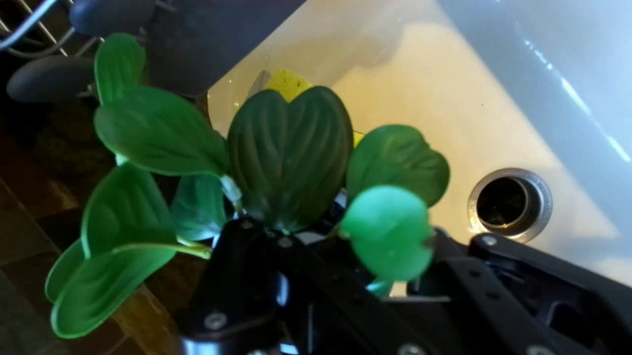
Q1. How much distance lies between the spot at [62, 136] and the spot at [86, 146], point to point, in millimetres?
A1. It comes to 25 millimetres.

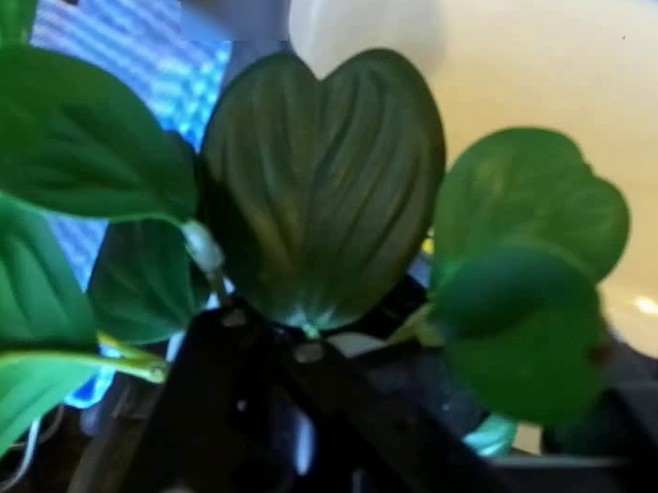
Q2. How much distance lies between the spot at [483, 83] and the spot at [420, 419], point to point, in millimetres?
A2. It comes to 496 millimetres.

